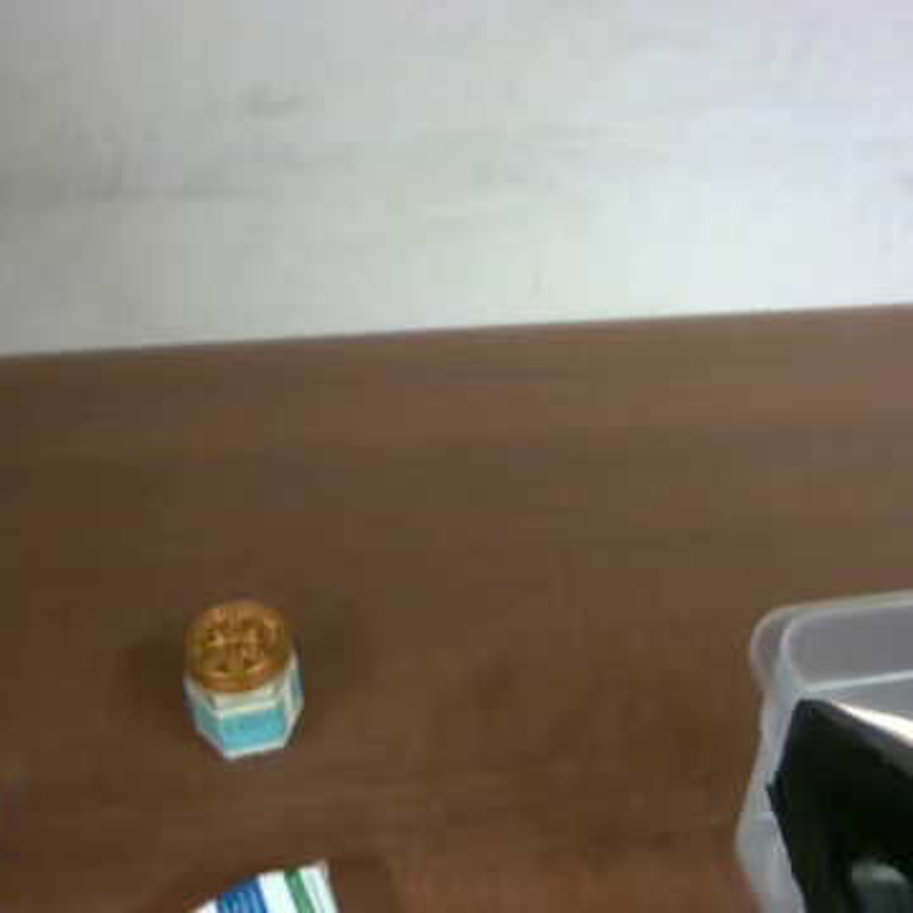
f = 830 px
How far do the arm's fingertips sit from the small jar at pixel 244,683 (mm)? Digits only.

216

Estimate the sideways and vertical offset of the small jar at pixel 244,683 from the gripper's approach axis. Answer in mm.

52 left and 133 down

